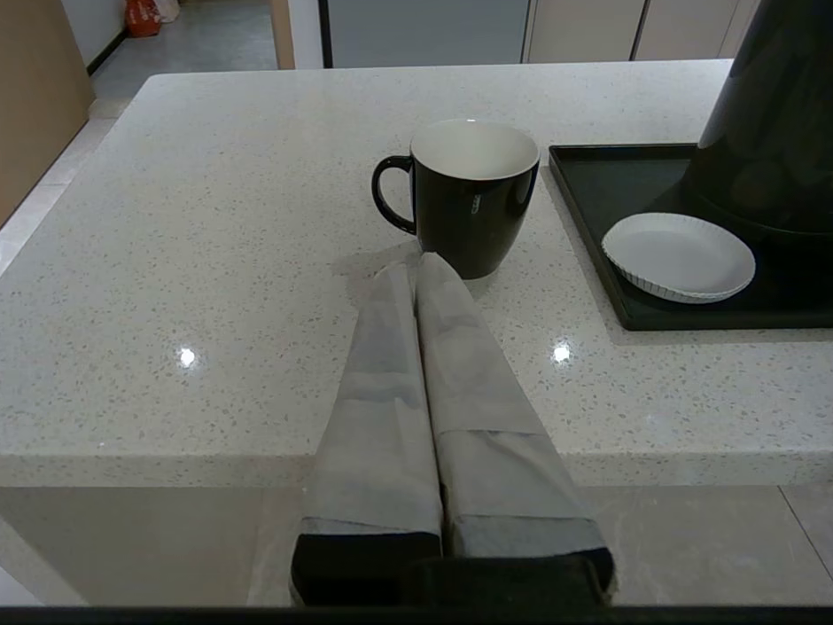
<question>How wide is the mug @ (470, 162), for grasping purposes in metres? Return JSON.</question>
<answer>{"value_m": 0.098}</answer>
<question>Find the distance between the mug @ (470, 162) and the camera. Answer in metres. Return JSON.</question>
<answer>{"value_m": 0.454}</answer>
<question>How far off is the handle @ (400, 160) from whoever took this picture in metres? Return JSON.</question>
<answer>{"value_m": 0.427}</answer>
